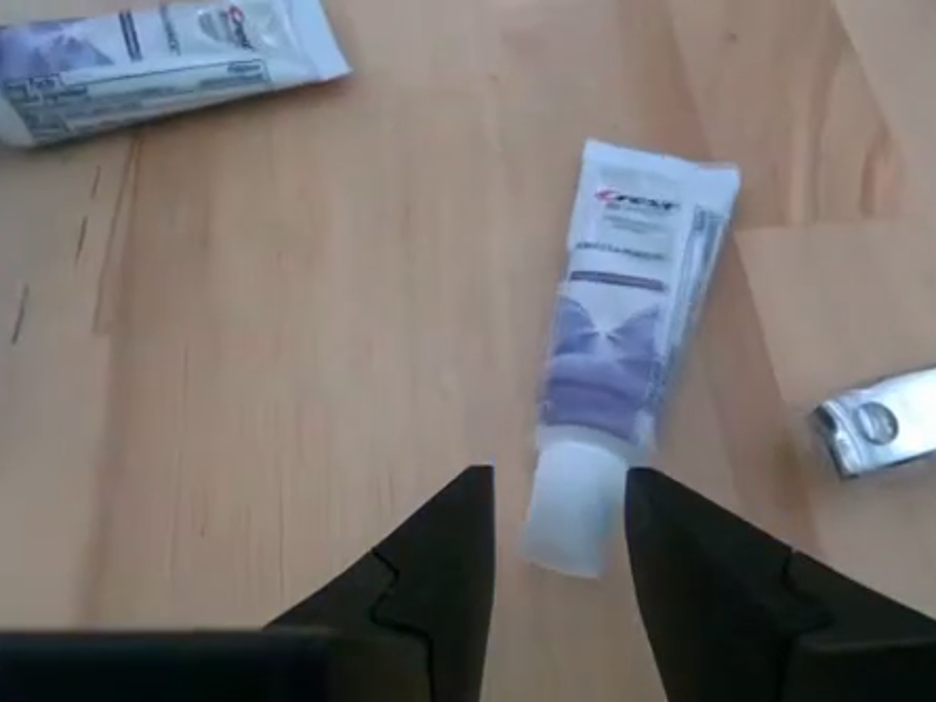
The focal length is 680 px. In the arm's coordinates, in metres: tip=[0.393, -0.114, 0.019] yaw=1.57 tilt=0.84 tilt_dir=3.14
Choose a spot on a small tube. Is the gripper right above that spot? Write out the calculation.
Small tube: pixel (653, 211)
Spot straight below the gripper: (561, 518)
Gap right in the picture ≈ 0.022 m
Gap up in the picture ≈ 0.066 m
Picture right, in the arm's axes = (cos(yaw), sin(yaw)) = (cos(1.57), sin(1.57)) = (0.001, 1.000)
Picture up, in the arm's axes = (-sin(yaw), cos(yaw)) = (-1.000, 0.001)
Move = gap right × picture right + gap up × picture up = 0.022 × (0.001, 1.000) + 0.066 × (-1.000, 0.001) = (-0.066, 0.022) m
Goal = tip + move = (0.393, -0.114) + (-0.066, 0.022) = (0.327, -0.092) m
Length of the move = √((-0.066)² + 0.022²) = 0.070 m
Lined up (within 0.02 m)? 0.070 ≥ 0.02, so no
